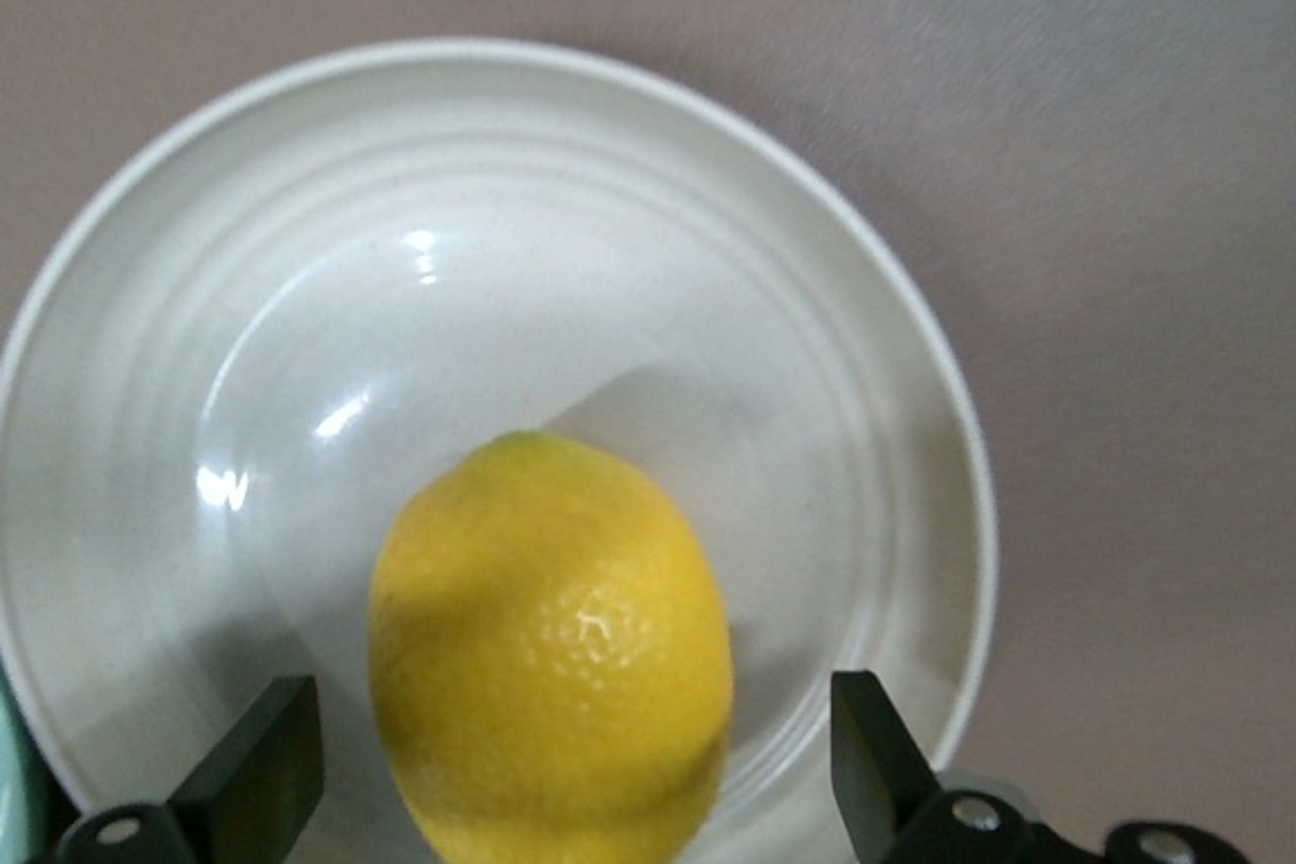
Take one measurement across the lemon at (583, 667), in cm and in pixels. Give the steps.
True size ≈ 5.9 cm
Endpoints: (369, 667), (733, 667)
Apparent size = 733 − 369 = 364 px
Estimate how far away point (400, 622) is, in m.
0.136
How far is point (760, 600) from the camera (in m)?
0.180
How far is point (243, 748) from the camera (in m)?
0.123
